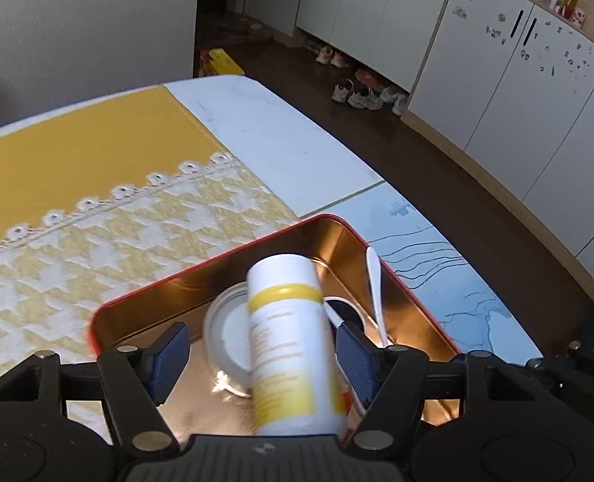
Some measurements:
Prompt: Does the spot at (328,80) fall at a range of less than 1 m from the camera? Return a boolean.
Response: False

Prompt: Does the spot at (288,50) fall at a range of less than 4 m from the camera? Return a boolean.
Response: True

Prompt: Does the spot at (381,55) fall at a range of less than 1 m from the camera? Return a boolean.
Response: False

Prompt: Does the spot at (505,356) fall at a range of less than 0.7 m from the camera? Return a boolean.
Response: True

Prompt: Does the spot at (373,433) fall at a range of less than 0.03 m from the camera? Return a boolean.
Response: False

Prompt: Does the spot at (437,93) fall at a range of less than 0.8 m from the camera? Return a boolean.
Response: False

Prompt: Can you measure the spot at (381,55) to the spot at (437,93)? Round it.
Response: 0.4 m

